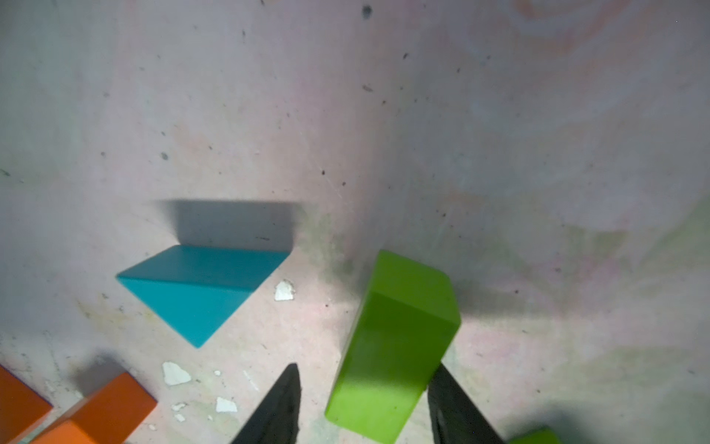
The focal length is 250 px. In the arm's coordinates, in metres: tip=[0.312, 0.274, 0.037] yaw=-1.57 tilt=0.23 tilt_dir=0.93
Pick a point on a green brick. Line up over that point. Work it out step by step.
Green brick: pixel (408, 322)
Going straight down, the gripper lands at: (357, 369)
Offset right in the picture ≈ 0.016 m
Offset up in the picture ≈ 0.026 m
Picture right, in the arm's axes = (cos(yaw), sin(yaw)) = (cos(-1.57), sin(-1.57)) = (0.001, -1.000)
Picture up, in the arm's axes = (-sin(yaw), cos(yaw)) = (1.000, 0.001)
Move = offset right × picture right + offset up × picture up = 0.016 × (0.001, -1.000) + 0.026 × (1.000, 0.001) = (0.026, -0.016) m
Goal = tip + move = (0.312, 0.274) + (0.026, -0.016) = (0.338, 0.258) m
Distance to move = √(0.026² + (-0.016)²) = 0.031 m
Lined up already (within 0.02 m)? 0.031 ≥ 0.02, so no
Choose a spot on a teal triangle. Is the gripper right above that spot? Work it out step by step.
Teal triangle: pixel (193, 284)
Going straight down, the gripper lands at: (357, 369)
Offset right in the picture ≈ -0.059 m
Offset up in the picture ≈ 0.032 m
Picture right, in the arm's axes = (cos(yaw), sin(yaw)) = (cos(-1.57), sin(-1.57)) = (0.001, -1.000)
Picture up, in the arm's axes = (-sin(yaw), cos(yaw)) = (1.000, 0.001)
Move = offset right × picture right + offset up × picture up = -0.059 × (0.001, -1.000) + 0.032 × (1.000, 0.001) = (0.032, 0.059) m
Goal = tip + move = (0.312, 0.274) + (0.032, 0.059) = (0.344, 0.333) m
Distance to move = √(0.032² + 0.059²) = 0.067 m
Lined up (within 0.02 m)? 0.067 ≥ 0.02, so no
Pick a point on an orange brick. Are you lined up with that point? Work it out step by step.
Orange brick: pixel (104, 418)
Going straight down, the gripper lands at: (357, 369)
Offset right in the picture ≈ -0.149 m
Offset up in the picture ≈ -0.065 m
Picture right, in the arm's axes = (cos(yaw), sin(yaw)) = (cos(-1.57), sin(-1.57)) = (0.001, -1.000)
Picture up, in the arm's axes = (-sin(yaw), cos(yaw)) = (1.000, 0.001)
Move = offset right × picture right + offset up × picture up = -0.149 × (0.001, -1.000) + (-0.065) × (1.000, 0.001) = (-0.065, 0.149) m
Goal = tip + move = (0.312, 0.274) + (-0.065, 0.149) = (0.247, 0.423) m
Distance to move = √((-0.065)² + 0.149²) = 0.163 m
Lined up (within 0.02 m)? 0.163 ≥ 0.02, so no
